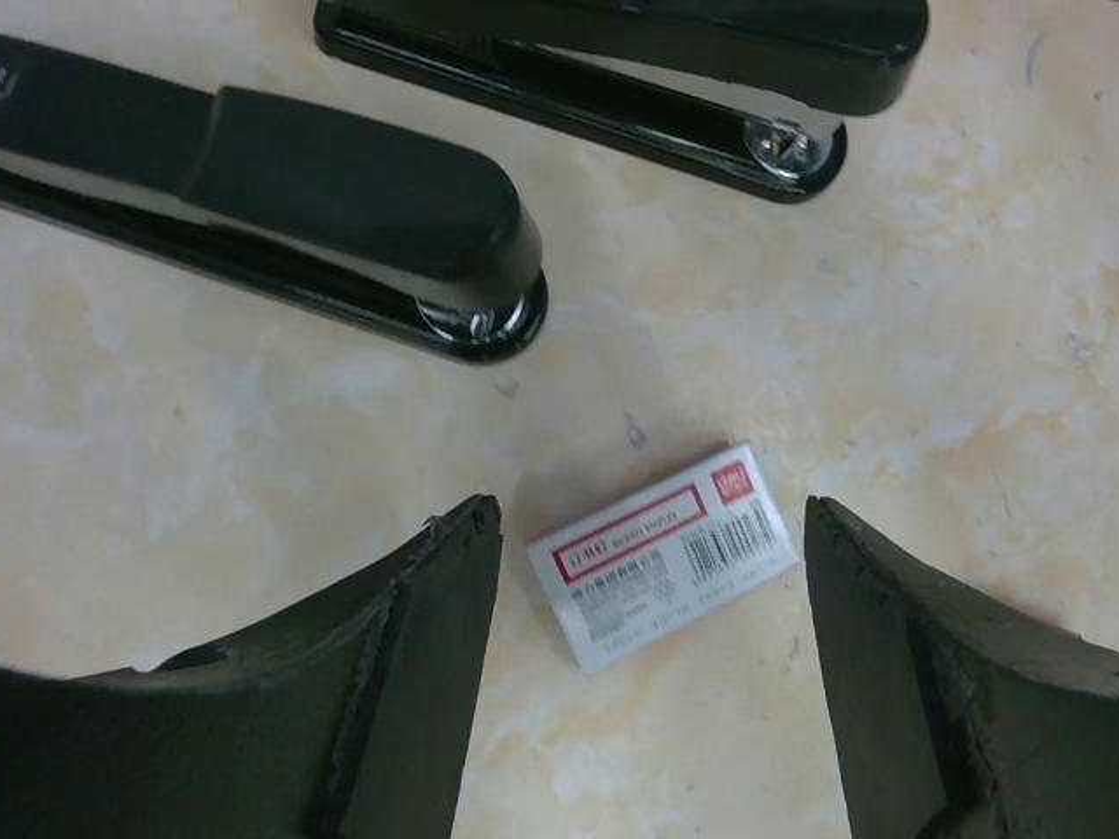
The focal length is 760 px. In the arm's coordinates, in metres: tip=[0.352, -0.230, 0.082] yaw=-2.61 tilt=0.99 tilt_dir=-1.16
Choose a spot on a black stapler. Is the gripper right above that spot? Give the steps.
Black stapler: pixel (315, 205)
Where the gripper would land: (613, 512)
Gap right in the picture ≈ -0.065 m
Gap up in the picture ≈ 0.058 m
Picture right, in the arm's axes = (cos(yaw), sin(yaw)) = (cos(-2.61), sin(-2.61)) = (-0.862, -0.507)
Picture up, in the arm's axes = (-sin(yaw), cos(yaw)) = (0.507, -0.862)
Move = gap right × picture right + gap up × picture up = -0.065 × (-0.862, -0.507) + 0.058 × (0.507, -0.862) = (0.085, -0.017) m
New position = tip + move = (0.352, -0.230) + (0.085, -0.017) = (0.437, -0.247) m
Length of the move = √(0.085² + (-0.017)²) = 0.087 m
Lined up (within 0.02 m)? 0.087 ≥ 0.02, so no
